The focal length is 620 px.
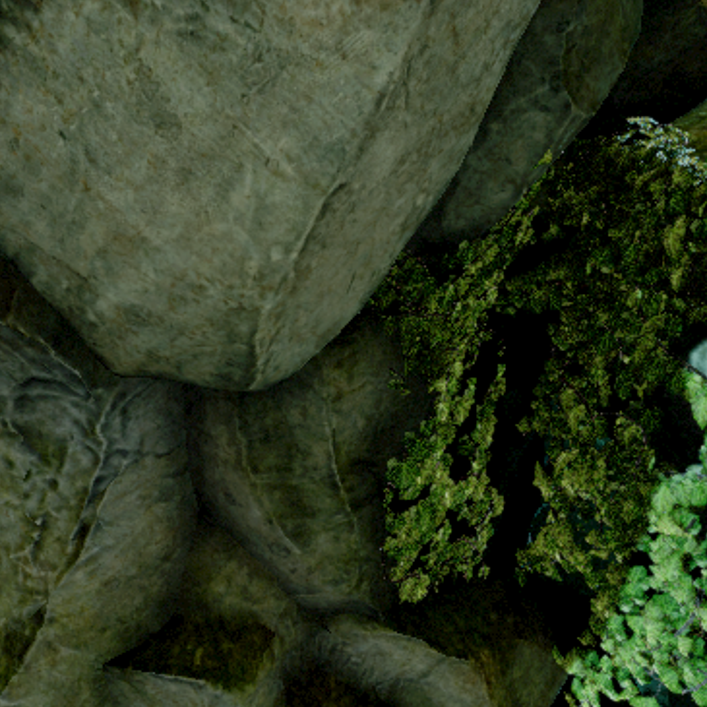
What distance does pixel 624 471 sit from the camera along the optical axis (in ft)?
15.7

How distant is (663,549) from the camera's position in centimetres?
468

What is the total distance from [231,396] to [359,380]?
967 millimetres

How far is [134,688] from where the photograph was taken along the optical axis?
480 centimetres

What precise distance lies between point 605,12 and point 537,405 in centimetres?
303

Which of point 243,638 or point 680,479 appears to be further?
point 243,638

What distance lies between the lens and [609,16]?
4231 millimetres

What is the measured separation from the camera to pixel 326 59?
252cm

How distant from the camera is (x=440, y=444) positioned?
16.3 feet

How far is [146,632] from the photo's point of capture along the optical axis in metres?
4.99

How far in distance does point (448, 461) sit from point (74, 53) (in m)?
4.06

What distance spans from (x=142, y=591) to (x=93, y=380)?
2033 millimetres

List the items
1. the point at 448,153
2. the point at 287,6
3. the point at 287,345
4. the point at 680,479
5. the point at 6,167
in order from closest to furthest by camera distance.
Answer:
the point at 287,6 < the point at 6,167 < the point at 448,153 < the point at 287,345 < the point at 680,479

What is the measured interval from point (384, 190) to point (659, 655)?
153 inches

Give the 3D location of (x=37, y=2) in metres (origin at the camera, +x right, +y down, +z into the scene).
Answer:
(-1.27, -1.39, 2.42)

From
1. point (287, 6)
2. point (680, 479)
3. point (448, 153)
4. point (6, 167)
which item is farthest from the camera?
point (680, 479)

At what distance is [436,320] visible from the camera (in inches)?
194

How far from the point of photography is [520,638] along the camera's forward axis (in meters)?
5.80

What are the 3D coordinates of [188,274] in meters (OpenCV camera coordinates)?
(-0.85, -0.40, 3.09)

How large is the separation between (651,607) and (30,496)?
477cm

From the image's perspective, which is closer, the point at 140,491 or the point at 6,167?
the point at 6,167

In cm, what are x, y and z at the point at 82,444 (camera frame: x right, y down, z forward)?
(-196, 66, 424)

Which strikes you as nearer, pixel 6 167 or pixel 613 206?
pixel 6 167
